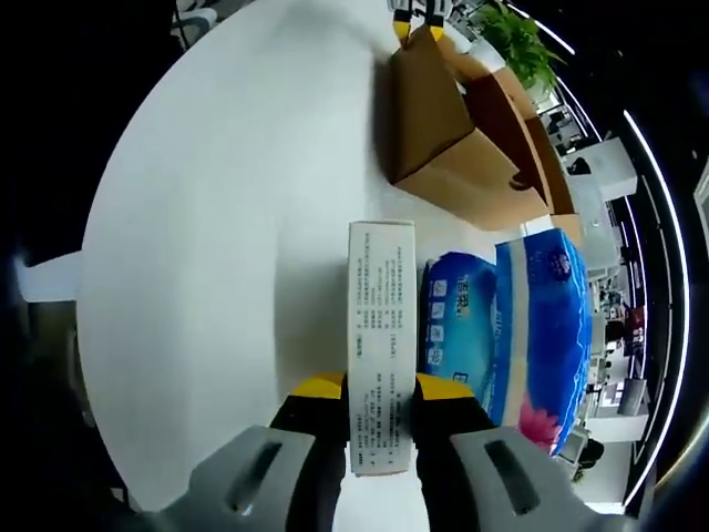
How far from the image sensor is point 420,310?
191 millimetres

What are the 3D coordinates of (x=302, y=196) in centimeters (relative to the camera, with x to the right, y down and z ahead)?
(-4.6, -5.1, 15.2)

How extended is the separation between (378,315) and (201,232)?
4.50 inches

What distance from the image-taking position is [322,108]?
0.17 meters

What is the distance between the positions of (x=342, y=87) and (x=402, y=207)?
151 mm

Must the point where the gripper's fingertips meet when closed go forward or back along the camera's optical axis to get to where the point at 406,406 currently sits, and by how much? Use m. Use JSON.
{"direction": "back", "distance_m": 0.037}

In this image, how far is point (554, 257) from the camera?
0.10 metres

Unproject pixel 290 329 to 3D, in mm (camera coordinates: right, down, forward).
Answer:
(-48, 37, 135)

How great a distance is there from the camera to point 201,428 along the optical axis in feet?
0.30

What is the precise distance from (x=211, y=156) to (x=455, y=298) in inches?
7.94

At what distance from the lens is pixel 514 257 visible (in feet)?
0.40

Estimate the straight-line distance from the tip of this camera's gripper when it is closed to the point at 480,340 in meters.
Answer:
0.07

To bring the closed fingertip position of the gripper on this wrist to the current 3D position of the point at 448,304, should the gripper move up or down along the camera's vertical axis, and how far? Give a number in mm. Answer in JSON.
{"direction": "up", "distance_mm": 30}

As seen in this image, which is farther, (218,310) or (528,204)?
(528,204)

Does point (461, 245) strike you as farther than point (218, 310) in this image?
Yes

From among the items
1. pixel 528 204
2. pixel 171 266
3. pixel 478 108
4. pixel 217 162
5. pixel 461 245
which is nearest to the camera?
pixel 171 266

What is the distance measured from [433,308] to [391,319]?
0.292 ft

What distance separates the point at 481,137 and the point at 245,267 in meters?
0.17

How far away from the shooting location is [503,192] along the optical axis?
0.587 feet

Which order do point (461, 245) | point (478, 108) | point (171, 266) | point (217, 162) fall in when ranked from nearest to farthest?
point (171, 266) < point (217, 162) < point (461, 245) < point (478, 108)

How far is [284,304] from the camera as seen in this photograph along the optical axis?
0.444ft

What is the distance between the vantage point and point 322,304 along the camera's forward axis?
0.15 m

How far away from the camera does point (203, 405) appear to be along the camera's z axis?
0.10 metres

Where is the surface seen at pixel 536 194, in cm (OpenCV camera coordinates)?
(15.7, -7.1, 17.0)

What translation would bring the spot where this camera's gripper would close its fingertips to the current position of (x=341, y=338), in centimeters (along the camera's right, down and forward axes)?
(-3.0, -0.9, 2.4)

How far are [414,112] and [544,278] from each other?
18.0cm
